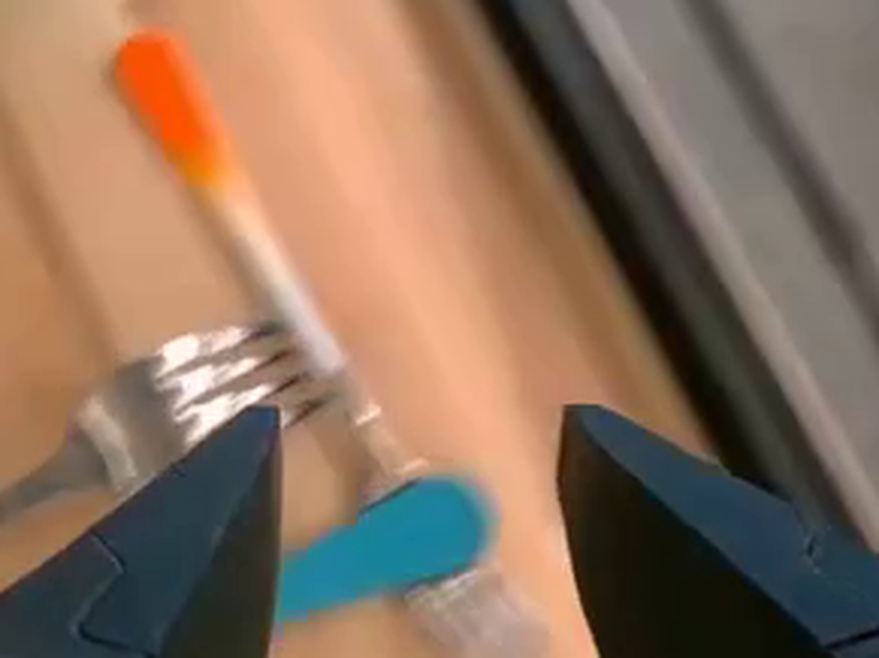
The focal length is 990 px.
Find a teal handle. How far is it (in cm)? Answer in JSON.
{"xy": [373, 553], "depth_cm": 21.2}
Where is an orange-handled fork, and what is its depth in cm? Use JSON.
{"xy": [182, 110], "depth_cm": 24.0}
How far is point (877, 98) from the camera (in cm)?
165.5
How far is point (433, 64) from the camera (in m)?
0.27
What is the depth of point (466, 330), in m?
0.24
